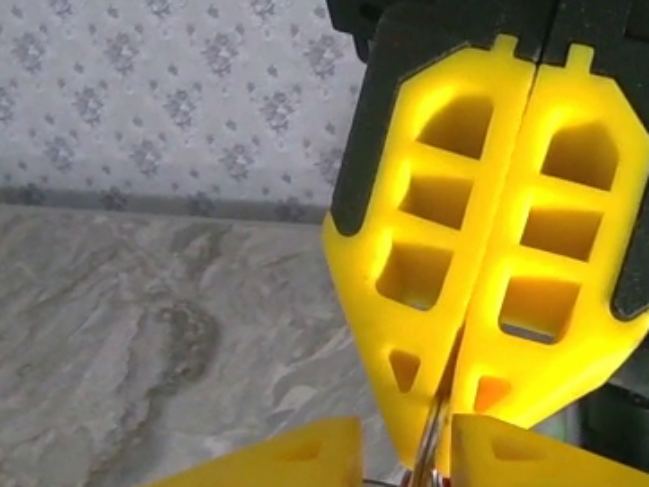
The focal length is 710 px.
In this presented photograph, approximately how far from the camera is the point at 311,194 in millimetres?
830

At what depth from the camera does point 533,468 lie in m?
0.074

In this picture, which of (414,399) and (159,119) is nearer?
(414,399)

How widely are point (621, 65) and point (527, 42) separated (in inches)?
0.58

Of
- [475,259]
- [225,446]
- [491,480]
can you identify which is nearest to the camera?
[491,480]

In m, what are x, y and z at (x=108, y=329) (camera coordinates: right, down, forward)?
(-0.189, 0.075, 0.650)

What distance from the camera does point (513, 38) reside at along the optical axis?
105 millimetres

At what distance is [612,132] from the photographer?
0.324 feet

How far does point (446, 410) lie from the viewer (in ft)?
0.347

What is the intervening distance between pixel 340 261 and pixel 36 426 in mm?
520

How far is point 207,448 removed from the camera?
20.73 inches

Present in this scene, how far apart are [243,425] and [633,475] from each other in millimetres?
492

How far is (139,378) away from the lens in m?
0.595

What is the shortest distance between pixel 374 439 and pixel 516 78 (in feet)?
1.457

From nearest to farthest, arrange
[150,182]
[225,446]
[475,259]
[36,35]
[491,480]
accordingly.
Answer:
[491,480] → [475,259] → [225,446] → [36,35] → [150,182]

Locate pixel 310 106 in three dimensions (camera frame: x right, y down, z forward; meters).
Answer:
(-0.015, -0.149, 0.766)

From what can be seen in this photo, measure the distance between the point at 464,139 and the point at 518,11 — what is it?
0.022 meters

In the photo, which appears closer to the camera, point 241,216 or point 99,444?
point 99,444

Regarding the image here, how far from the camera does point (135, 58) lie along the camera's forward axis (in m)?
0.791

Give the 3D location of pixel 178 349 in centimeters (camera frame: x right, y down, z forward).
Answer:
(-12.1, 8.8, 61.7)

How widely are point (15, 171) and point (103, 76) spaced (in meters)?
0.207

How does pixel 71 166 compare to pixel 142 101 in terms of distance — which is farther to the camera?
pixel 71 166

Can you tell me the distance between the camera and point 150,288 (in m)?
0.693
